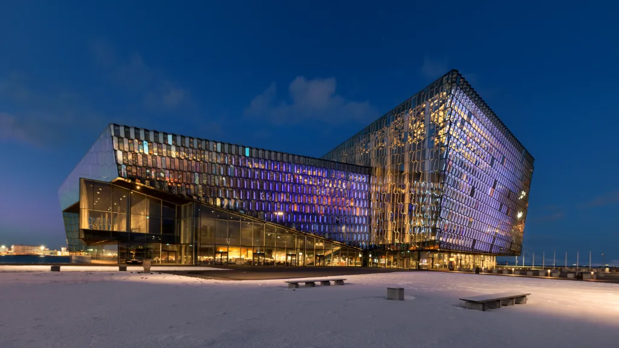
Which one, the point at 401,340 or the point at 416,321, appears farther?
the point at 416,321

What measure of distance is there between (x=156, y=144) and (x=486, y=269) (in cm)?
4588

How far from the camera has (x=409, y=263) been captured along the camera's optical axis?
192ft

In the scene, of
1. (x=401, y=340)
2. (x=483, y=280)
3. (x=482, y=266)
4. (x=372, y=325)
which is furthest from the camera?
(x=482, y=266)

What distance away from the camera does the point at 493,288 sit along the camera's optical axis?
2200 cm

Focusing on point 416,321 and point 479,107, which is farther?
point 479,107

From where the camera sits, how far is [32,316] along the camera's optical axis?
1031 centimetres

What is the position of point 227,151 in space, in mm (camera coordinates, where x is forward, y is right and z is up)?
(52719, -11715, 3242)

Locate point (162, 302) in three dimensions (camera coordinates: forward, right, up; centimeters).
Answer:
(1342, -536, -470)

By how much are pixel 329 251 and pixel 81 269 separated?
119 feet

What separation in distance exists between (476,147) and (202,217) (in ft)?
146

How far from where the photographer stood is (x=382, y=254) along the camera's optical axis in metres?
62.9

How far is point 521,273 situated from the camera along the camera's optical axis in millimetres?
41656

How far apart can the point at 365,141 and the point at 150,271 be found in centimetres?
4644

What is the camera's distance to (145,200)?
49625 mm

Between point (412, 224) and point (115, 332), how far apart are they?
175 feet

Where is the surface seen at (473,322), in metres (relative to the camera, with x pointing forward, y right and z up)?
(10.82, 4.80, -4.36)

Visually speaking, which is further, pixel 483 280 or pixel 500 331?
pixel 483 280

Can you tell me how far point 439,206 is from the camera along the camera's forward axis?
54844 mm

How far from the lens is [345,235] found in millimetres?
61375

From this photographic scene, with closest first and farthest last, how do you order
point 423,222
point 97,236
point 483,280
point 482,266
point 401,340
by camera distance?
point 401,340
point 483,280
point 97,236
point 423,222
point 482,266

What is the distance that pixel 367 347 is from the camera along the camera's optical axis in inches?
307

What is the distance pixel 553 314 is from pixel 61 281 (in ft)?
78.8
